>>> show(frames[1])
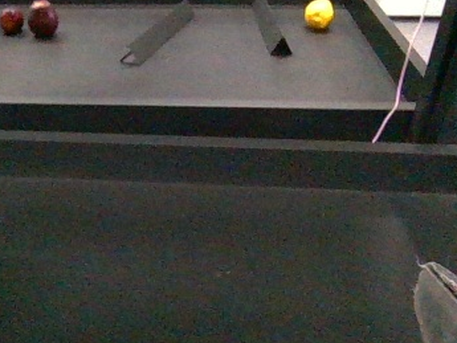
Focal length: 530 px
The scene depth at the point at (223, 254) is 0.678 m.
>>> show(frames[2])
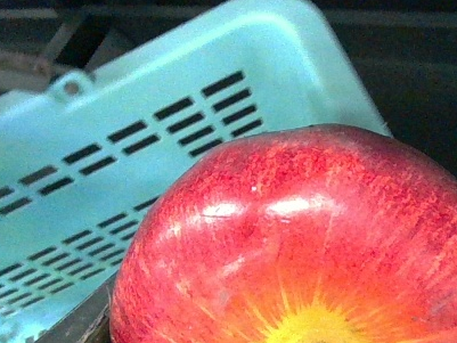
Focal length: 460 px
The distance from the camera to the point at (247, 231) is 0.063 m.
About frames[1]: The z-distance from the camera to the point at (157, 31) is 1.237 m.
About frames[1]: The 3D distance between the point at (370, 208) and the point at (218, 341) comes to 0.316 m.
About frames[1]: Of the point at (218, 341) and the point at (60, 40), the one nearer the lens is the point at (218, 341).
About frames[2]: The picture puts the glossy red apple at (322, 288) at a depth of 0.061 m.
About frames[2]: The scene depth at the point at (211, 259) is 0.063 m.
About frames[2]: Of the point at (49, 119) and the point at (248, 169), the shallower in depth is the point at (248, 169).
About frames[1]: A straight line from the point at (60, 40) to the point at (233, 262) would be 0.813 m long.
